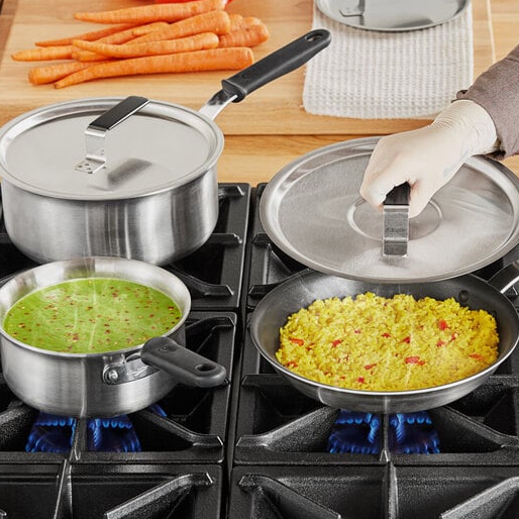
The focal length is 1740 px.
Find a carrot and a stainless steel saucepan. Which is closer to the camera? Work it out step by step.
Carrot: at (166, 64), depth ≈ 215.7 cm
Stainless steel saucepan: at (121, 169), depth ≈ 171.0 cm
Comparison: 171.0 < 215.7
Closer: stainless steel saucepan
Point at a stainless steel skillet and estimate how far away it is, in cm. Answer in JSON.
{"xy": [342, 286], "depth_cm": 168.7}
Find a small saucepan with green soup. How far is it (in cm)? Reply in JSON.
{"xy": [96, 336], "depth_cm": 157.1}
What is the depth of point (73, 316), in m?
1.598
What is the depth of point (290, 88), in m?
2.133
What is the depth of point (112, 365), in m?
1.500
